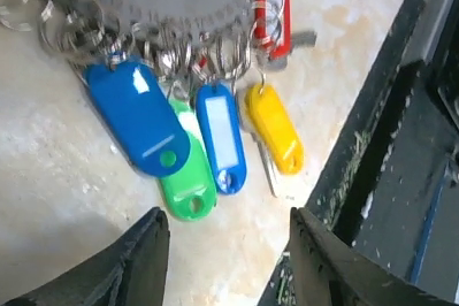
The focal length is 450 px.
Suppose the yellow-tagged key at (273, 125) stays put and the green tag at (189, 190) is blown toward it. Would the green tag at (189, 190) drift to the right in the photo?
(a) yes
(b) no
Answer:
(a)
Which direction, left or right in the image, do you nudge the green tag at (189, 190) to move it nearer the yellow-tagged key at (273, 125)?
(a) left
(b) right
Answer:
(b)
